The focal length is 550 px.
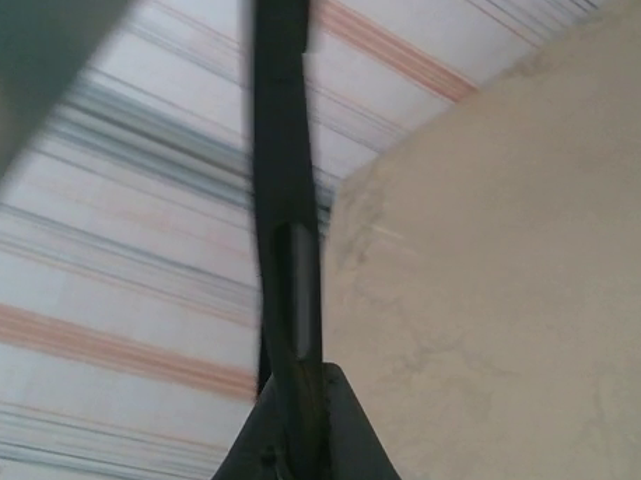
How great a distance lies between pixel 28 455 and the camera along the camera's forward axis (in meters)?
0.540

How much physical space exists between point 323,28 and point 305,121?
1.451ft

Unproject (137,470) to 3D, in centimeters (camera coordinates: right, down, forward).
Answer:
(-19.2, 24.2, 58.6)

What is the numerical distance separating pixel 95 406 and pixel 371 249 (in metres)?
0.335

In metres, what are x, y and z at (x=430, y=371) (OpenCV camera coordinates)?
(0.088, 0.105, 0.454)

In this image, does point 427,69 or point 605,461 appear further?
point 427,69

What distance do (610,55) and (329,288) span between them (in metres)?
0.378

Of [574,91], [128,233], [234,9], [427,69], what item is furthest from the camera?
[128,233]

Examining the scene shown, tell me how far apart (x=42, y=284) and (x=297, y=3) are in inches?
22.83

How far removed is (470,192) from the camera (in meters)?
0.482

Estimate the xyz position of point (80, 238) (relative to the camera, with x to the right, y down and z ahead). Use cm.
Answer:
(-27.1, -0.2, 61.4)

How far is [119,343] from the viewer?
0.608 meters

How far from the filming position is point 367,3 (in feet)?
1.486

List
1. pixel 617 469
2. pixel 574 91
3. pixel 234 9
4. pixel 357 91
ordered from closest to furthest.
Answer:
pixel 617 469, pixel 574 91, pixel 234 9, pixel 357 91

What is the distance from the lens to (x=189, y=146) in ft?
2.229

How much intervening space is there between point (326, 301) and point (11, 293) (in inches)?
13.36

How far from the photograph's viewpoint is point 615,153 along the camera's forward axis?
1.194 feet

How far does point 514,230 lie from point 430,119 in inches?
7.87

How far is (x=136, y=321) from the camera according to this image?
24.55 inches

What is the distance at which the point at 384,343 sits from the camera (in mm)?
523

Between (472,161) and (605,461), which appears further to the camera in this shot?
(472,161)

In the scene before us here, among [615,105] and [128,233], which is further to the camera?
[128,233]

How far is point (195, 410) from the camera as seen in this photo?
0.631 metres
